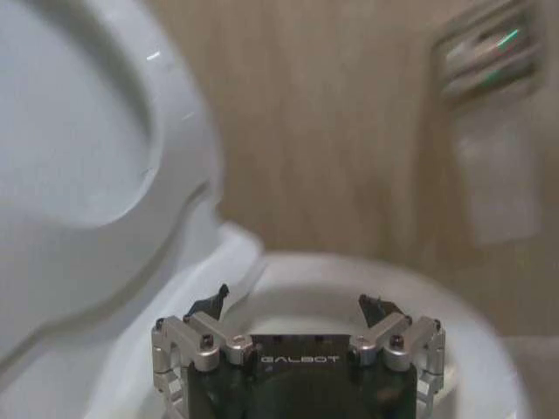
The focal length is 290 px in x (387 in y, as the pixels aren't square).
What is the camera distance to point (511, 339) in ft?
1.871

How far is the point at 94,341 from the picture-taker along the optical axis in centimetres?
30.2

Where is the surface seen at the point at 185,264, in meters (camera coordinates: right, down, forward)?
(-0.140, 0.054, 0.414)

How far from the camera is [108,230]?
0.302m

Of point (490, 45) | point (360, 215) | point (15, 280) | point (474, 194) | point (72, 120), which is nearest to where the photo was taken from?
point (15, 280)

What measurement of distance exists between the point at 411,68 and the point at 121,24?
0.503 m

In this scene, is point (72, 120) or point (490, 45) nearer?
point (72, 120)

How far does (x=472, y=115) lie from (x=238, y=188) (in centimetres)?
57.0

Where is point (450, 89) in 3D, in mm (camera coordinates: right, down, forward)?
(323, -181, 537)

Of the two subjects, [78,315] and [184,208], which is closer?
[78,315]

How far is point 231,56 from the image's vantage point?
702 millimetres

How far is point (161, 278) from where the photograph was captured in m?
0.383

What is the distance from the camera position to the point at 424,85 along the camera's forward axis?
555 millimetres

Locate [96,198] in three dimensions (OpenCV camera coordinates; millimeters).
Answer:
(-235, -16, 359)

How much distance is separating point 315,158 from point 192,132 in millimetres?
344

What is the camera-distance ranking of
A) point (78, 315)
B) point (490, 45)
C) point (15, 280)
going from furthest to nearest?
point (490, 45)
point (78, 315)
point (15, 280)

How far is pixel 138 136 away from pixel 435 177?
0.566 m

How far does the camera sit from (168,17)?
74.2cm

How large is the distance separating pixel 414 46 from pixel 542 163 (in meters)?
0.284

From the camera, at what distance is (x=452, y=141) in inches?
22.21

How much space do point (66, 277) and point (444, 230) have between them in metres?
0.669

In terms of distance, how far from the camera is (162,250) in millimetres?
379

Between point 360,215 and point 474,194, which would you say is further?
point 360,215
